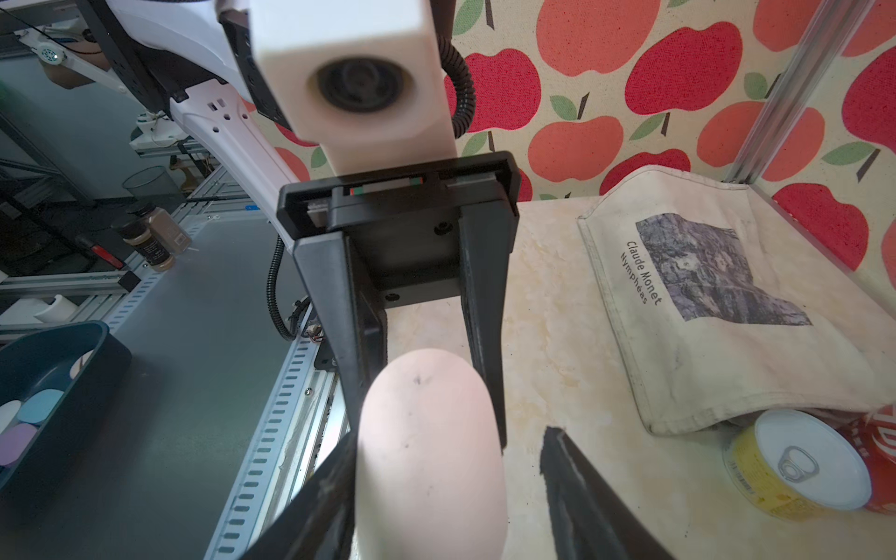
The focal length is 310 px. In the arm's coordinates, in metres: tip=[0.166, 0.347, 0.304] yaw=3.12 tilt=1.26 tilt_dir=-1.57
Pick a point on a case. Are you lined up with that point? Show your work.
Case: at (429, 451)
Spot straight below the gripper: (452, 448)
Error right in the picture ≈ -0.005 m
Error up in the picture ≈ -0.005 m
Picture right, in the arm's axes = (cos(yaw), sin(yaw)) = (cos(3.12), sin(3.12)) = (-1.000, 0.022)
Picture up, in the arm's axes = (-sin(yaw), cos(yaw)) = (-0.022, -1.000)
Move = error right × picture right + error up × picture up = -0.005 × (-1.000, 0.022) + (-0.005) × (-0.022, -1.000) = (0.005, 0.005) m
New position = tip + move = (0.166, 0.347) + (0.005, 0.005) = (0.171, 0.352) m
Length of the move = √(0.005² + 0.005²) = 0.007 m
Lined up (within 0.02 m)? 0.007 < 0.02, so yes
